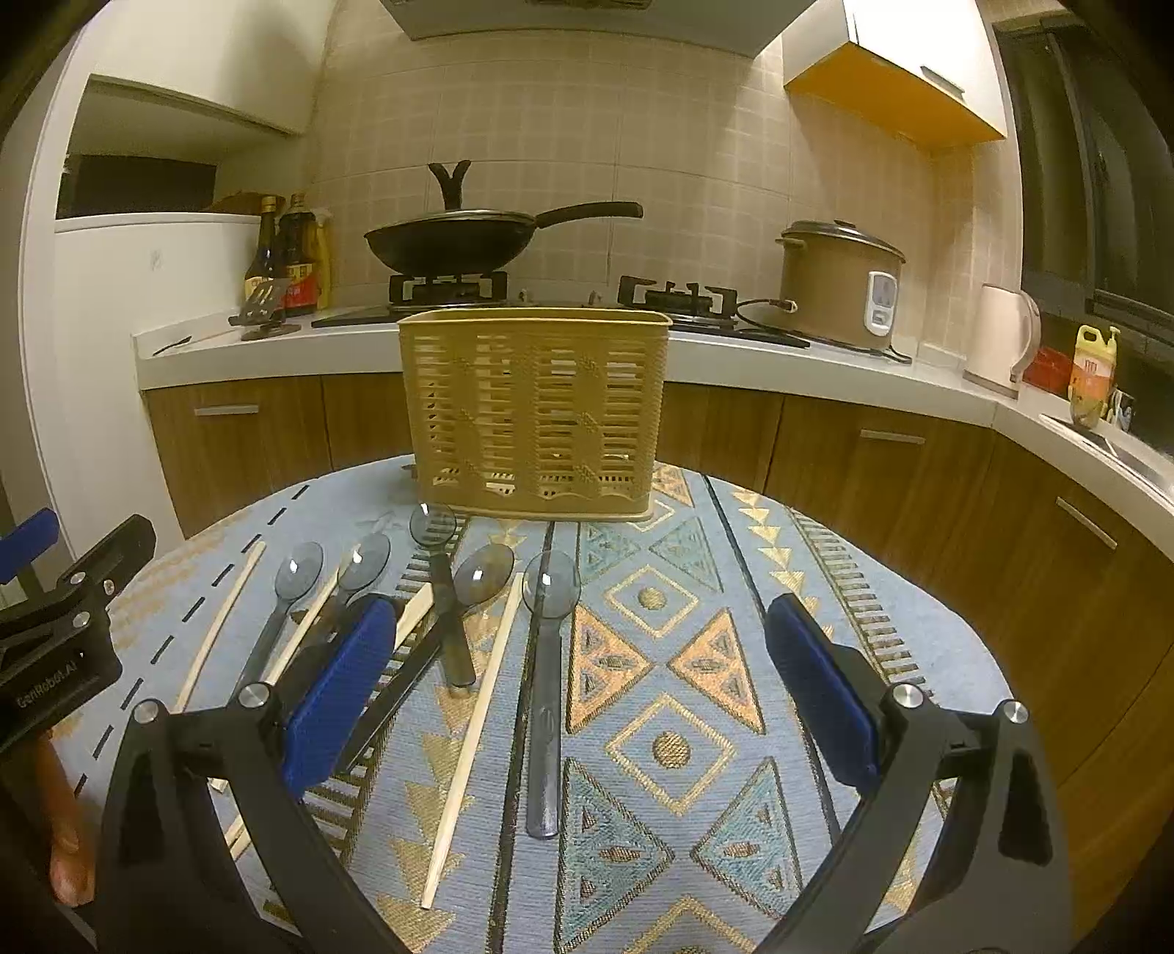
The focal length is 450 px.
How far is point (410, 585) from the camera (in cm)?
25.8
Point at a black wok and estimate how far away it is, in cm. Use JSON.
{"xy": [458, 240], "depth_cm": 61.7}
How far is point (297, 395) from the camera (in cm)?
50.3
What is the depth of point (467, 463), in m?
0.32
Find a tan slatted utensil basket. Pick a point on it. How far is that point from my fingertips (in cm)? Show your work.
Where the fingertips would meet: at (588, 602), depth ≈ 12.9 cm
Tan slatted utensil basket: at (532, 409), depth ≈ 29.6 cm
Ahead = object depth − fingertip depth = 29.6 − 12.9 = 16.7 cm
Right of the fingertips ≈ -3.6 cm
Down from the fingertips ≈ -8.2 cm
Distance = √(ahead² + right² + down²) = √(16.7² + (-3.6)² + (-8.2)²) = 18.9 cm
